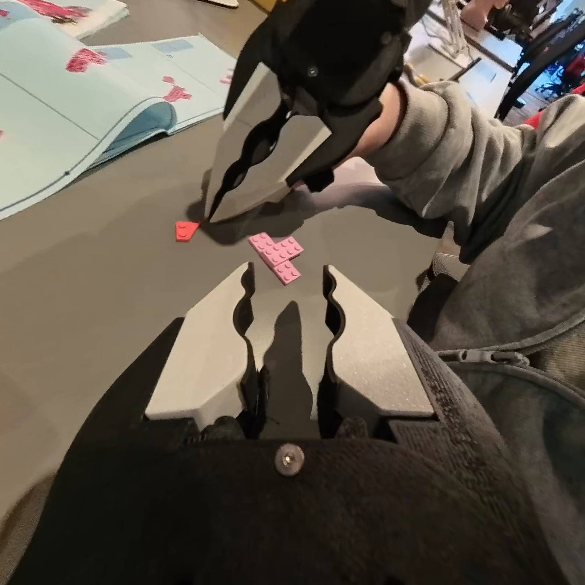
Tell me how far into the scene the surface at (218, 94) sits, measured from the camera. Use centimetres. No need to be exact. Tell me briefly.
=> About 28 cm from the camera.
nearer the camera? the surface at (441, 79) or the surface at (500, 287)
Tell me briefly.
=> The surface at (500, 287) is nearer.
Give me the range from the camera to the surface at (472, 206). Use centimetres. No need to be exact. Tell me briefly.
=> I'd estimate 25 cm.
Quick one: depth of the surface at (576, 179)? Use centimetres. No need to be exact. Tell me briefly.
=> That's 17 cm.
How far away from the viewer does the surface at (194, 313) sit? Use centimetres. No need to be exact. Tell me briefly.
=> That's 10 cm.
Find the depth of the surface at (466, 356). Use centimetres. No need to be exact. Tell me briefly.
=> The surface at (466, 356) sits about 15 cm away.
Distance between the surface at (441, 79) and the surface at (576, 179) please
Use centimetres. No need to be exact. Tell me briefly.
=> Roughly 81 cm.
